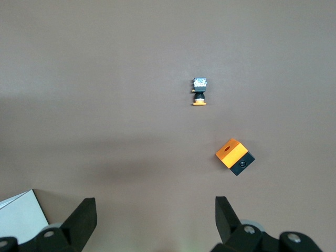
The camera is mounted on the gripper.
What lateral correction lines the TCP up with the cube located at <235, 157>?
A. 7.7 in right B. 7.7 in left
A
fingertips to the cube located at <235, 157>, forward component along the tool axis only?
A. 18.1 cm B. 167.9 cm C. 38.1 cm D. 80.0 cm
C
